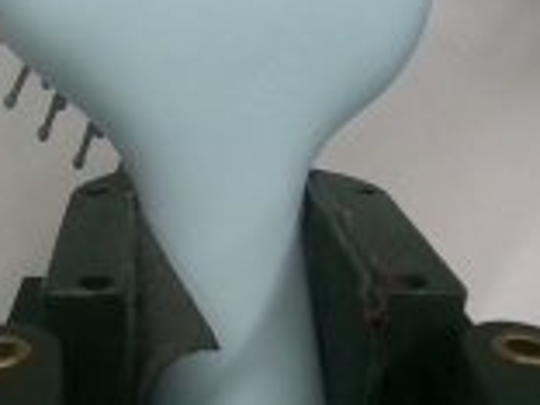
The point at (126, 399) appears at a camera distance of 79 mm.
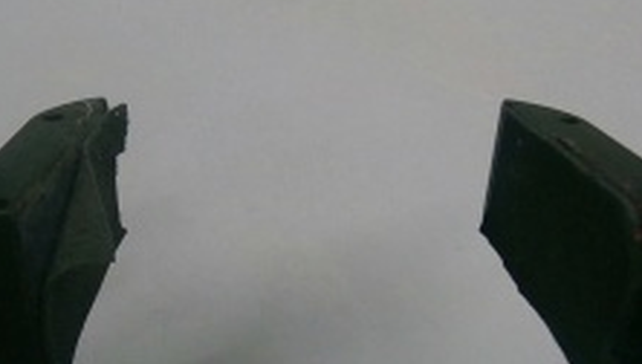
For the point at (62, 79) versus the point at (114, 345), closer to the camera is the point at (114, 345).
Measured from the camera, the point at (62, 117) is 97 mm away.
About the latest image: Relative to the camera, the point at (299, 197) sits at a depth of 159 mm.
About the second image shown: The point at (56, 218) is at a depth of 81 mm.
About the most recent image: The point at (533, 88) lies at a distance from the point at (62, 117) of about 159 mm.
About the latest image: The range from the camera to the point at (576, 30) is 241 mm.
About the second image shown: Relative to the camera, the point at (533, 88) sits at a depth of 211 mm.
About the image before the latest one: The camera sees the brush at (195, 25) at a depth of 91 mm.
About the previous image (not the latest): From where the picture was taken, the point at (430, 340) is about 80 mm away.
